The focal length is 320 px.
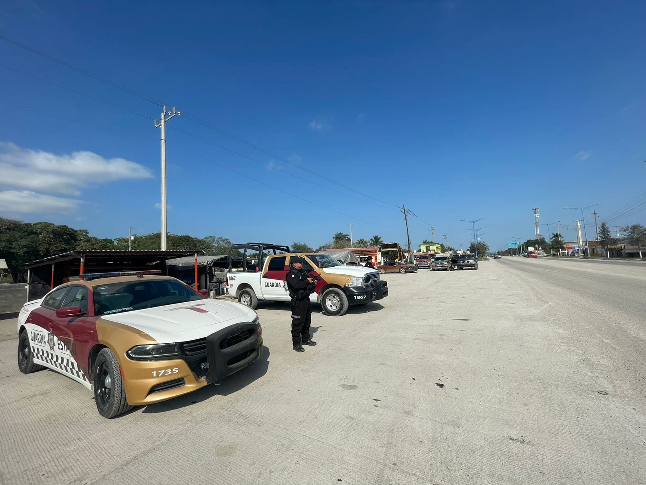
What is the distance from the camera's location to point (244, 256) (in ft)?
36.4

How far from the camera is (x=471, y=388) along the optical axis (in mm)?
3848

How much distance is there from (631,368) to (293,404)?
459 centimetres

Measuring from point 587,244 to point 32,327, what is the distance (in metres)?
100

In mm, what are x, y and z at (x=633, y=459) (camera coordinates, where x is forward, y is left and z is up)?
(2471, -2422, -1691)

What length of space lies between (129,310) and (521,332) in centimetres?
697

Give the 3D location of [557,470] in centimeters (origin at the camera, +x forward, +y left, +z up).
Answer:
(239, -177, -172)

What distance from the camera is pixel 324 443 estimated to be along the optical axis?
9.31ft

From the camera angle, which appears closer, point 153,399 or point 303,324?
point 153,399

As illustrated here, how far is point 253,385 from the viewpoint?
4242mm

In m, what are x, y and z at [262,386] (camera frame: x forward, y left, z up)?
(4.19, 0.80, -1.91)

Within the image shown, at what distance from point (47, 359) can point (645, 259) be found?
65.6 m

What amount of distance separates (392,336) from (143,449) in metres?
4.59

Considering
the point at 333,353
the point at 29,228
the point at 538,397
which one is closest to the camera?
the point at 538,397

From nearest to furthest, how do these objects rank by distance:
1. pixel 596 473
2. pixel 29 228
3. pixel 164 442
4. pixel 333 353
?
pixel 596 473, pixel 164 442, pixel 333 353, pixel 29 228

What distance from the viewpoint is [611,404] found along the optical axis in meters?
3.35

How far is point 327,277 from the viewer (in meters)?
8.90

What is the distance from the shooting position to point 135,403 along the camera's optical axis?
3338mm

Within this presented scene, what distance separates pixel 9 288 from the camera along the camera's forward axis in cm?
1142

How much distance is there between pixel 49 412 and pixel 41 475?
1.48 metres

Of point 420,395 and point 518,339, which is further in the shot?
point 518,339

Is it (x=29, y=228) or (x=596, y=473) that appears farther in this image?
(x=29, y=228)

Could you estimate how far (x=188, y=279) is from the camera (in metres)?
18.4
